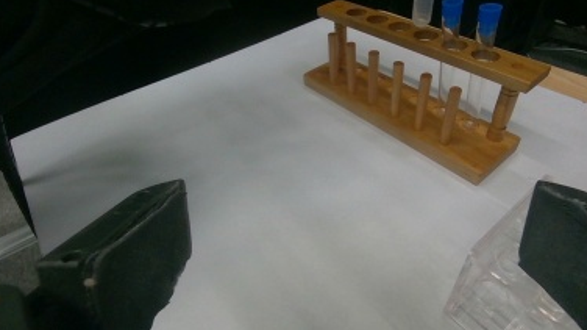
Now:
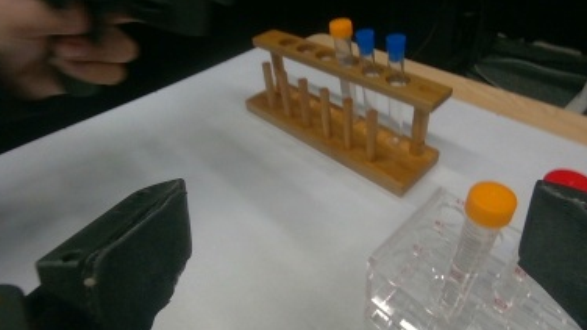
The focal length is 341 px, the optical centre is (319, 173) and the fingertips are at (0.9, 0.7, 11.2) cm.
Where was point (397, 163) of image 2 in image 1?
[474, 148]
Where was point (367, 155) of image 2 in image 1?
[441, 137]
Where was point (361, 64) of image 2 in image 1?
[441, 38]
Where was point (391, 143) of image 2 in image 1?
[464, 126]
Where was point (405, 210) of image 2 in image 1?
[483, 199]
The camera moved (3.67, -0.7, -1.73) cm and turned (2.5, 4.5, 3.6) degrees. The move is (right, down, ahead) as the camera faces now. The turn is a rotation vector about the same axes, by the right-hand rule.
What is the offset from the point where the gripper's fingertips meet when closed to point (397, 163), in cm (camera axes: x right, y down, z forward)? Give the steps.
Same point in image 1: (474, 148)
Lens distortion: small
Corrected for the turn = (474, 148) rotated by (-2.5, -4.5, -3.6) degrees = (441, 155)
Shift in x = 441 − 397 = 44 px
Pixels from centre = 441 − 319 = 122 px
Depth = (focal length × move right − pixels from centre × move ahead) / shift = (341 × 3.67 − 122 × (-1.73)) / 44 = (1251.47 − (-211.06)) / 44 = 1462.53 / 44 = 33.2 cm
Right of the camera = (x − centre x) × depth / focal length = (397 − 319) × 33.2 / 341 = 7.6 cm
Down from the camera = (y − centre y) × depth / focal length = (163 − 173) × 33.2 / 341 = -1.0 cm
Offset = (right, down, depth) − fingertips = (7.6, -1.0, 33.2) − (0.9, 0.7, 11.2) = (6.7, -1.7, 22.0) cm
Between the fingers? no
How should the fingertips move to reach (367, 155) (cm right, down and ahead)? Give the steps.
Same point in image 1: (441, 137)
Lens distortion: small
Corrected for the turn = (441, 137) rotated by (-2.5, -4.5, -3.6) degrees = (409, 146)
Shift in x = 409 − 367 = 42 px
Pixels from centre = 409 − 319 = 90 px
Depth = (focal length × move right − pixels from centre × move ahead) / shift = (341 × 3.67 − 90 × (-1.73)) / 42 = (1251.47 − (-155.7)) / 42 = 1407.17 / 42 = 33.5 cm
Right of the camera = (x − centre x) × depth / focal length = (367 − 319) × 33.5 / 341 = 4.7 cm
Down from the camera = (y − centre y) × depth / focal length = (155 − 173) × 33.5 / 341 = -1.8 cm
Offset = (right, down, depth) − fingertips = (4.7, -1.8, 33.5) − (0.9, 0.7, 11.2) = (3.8, -2.5, 22.3) cm
Between the fingers? no
